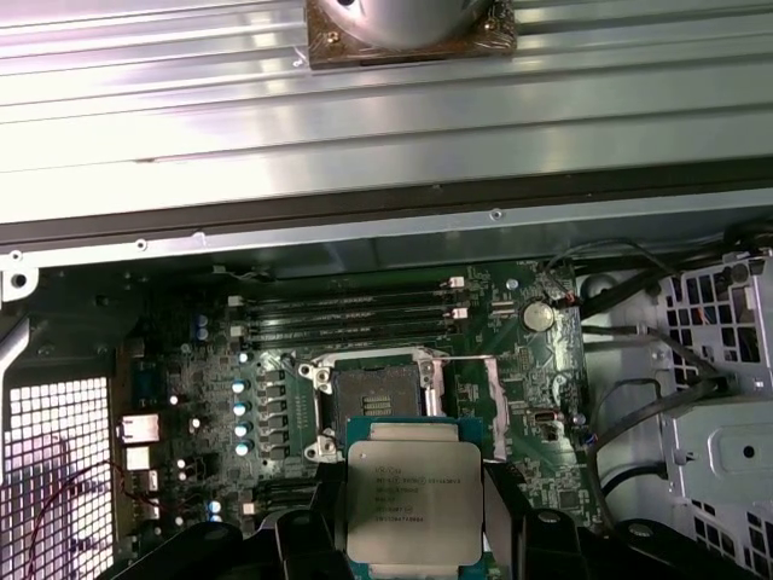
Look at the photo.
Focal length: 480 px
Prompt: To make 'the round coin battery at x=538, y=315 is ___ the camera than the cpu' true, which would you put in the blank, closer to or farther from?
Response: farther from

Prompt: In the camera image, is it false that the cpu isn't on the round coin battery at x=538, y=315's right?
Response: no

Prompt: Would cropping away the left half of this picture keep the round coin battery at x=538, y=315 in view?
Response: yes

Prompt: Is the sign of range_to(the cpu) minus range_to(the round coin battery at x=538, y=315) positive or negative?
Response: negative

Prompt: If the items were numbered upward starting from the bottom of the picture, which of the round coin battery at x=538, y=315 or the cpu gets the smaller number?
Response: the cpu

